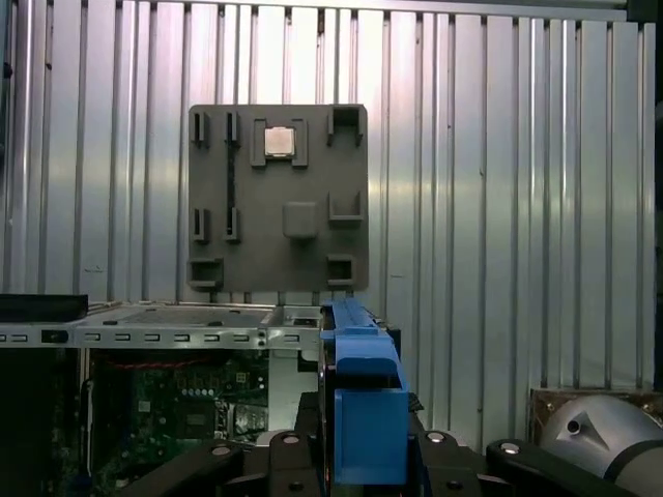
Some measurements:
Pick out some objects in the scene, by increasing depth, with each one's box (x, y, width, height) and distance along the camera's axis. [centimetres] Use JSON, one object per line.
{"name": "silver metal cylinder", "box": [541, 396, 122, 101], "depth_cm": 42.7}
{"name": "green motherboard", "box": [49, 351, 219, 146], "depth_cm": 45.7}
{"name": "silver CPU chip", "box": [264, 127, 31, 30], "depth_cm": 46.7}
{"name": "gray plastic tray", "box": [189, 106, 180, 186], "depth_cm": 47.8}

